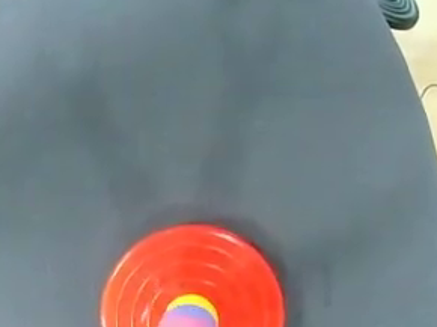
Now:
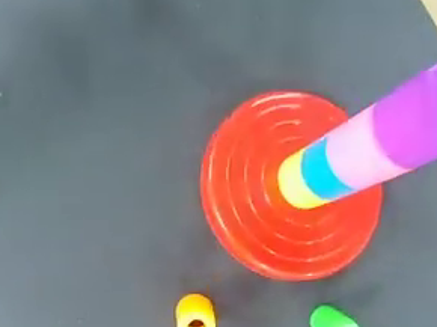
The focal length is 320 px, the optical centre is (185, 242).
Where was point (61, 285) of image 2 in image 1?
out of view
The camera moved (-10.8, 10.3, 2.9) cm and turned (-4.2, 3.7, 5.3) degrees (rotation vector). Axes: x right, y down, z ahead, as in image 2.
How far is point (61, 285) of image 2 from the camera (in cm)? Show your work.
Match in image 1: out of view, so can't triangulate
Depth ≈ 27.9 cm
